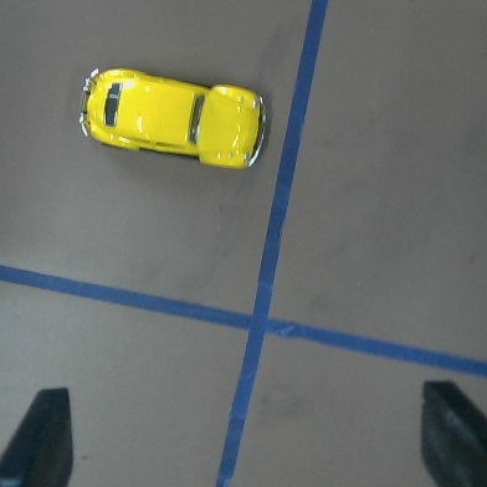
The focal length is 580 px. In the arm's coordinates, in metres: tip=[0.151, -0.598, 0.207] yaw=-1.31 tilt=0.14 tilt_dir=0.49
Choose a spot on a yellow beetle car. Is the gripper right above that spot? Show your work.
Yellow beetle car: pixel (132, 108)
Going straight down, the gripper lands at: (231, 286)
Error right in the picture ≈ -0.056 m
Error up in the picture ≈ 0.110 m
Picture right, in the arm's axes = (cos(yaw), sin(yaw)) = (cos(-1.31), sin(-1.31)) = (0.258, -0.966)
Picture up, in the arm's axes = (-sin(yaw), cos(yaw)) = (0.966, 0.258)
Move = error right × picture right + error up × picture up = -0.056 × (0.258, -0.966) + 0.110 × (0.966, 0.258) = (0.092, 0.082) m
Target = tip + move = (0.151, -0.598) + (0.092, 0.082) = (0.243, -0.516) m
Distance to move = √(0.092² + 0.082²) = 0.123 m
Lined up (within 0.02 m)? 0.123 ≥ 0.02, so no
